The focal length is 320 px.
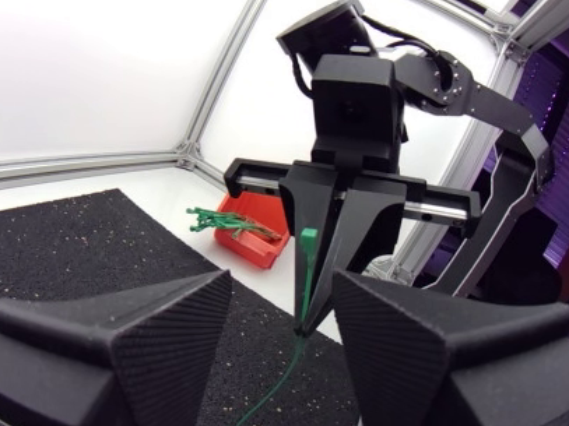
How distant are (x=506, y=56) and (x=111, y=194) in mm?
998

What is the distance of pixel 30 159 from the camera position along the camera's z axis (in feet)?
1.514

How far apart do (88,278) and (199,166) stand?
2.034 feet

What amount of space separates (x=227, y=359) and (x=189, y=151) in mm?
714

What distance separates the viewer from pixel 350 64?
153 millimetres

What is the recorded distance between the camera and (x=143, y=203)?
0.635m

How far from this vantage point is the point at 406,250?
786mm

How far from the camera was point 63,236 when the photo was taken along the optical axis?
39.7cm

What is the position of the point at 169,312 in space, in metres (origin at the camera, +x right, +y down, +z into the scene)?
(-0.021, 0.019, 0.054)

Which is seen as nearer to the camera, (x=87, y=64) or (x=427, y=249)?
(x=87, y=64)

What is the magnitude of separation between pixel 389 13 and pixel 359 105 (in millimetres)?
772

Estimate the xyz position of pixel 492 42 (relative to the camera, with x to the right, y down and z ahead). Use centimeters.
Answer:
(56.2, -44.3, 62.1)

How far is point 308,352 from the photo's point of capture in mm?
450

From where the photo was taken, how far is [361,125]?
16.8 centimetres

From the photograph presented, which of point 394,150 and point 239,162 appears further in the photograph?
point 239,162

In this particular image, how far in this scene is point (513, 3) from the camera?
0.462m

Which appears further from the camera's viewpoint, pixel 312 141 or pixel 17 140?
pixel 312 141

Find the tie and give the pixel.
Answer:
(309, 243)
